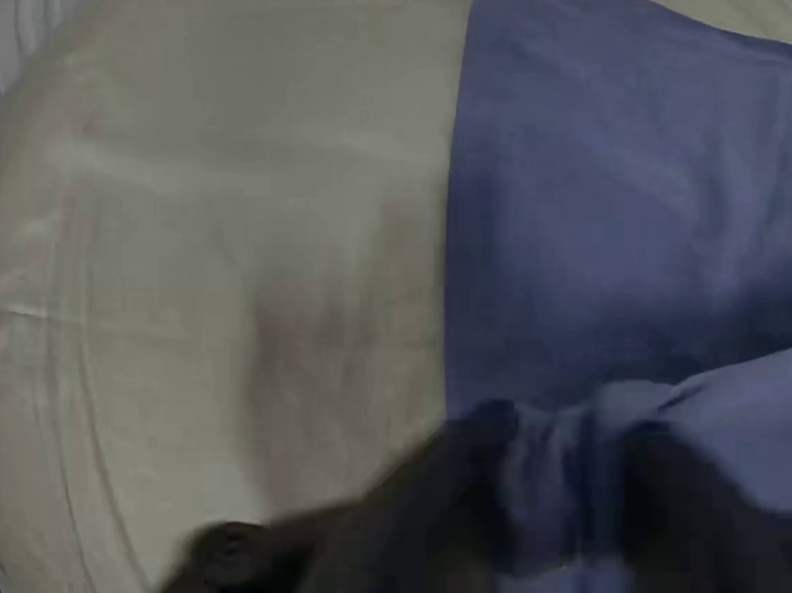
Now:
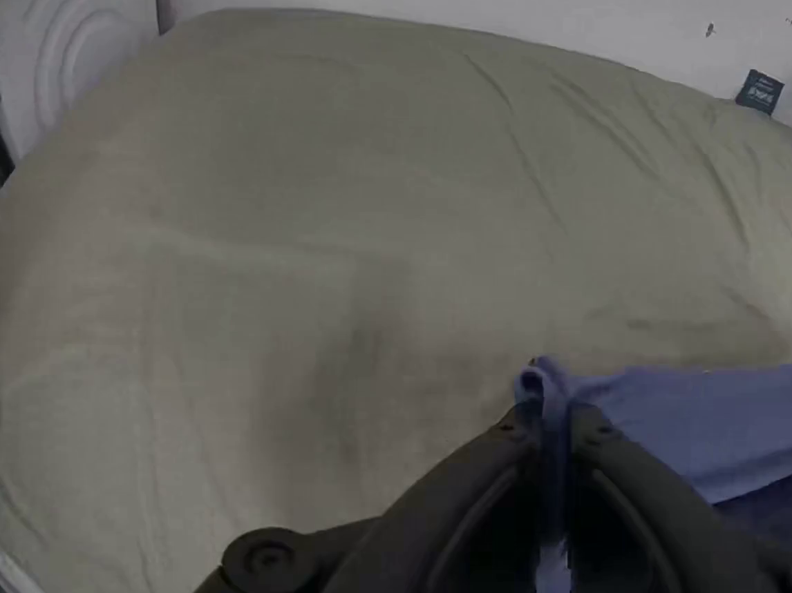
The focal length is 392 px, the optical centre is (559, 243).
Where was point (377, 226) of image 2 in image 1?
[370, 98]
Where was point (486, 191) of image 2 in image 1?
[562, 47]
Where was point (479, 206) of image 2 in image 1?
[552, 68]
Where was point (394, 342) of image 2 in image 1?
[375, 327]
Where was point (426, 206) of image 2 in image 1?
[460, 66]
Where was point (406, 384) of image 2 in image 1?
[395, 419]
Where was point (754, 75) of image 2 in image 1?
out of view
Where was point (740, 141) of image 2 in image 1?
out of view
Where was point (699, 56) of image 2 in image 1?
out of view
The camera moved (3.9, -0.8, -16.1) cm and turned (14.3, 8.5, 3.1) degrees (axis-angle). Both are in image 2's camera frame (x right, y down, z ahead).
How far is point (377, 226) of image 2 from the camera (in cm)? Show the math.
Match in image 1: (370, 98)
Lens distortion: too large to triangulate
Estimated depth ≈ 33.8 cm
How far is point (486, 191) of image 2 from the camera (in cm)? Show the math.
Match in image 1: (562, 47)
Lens distortion: too large to triangulate
Estimated depth ≈ 41.8 cm
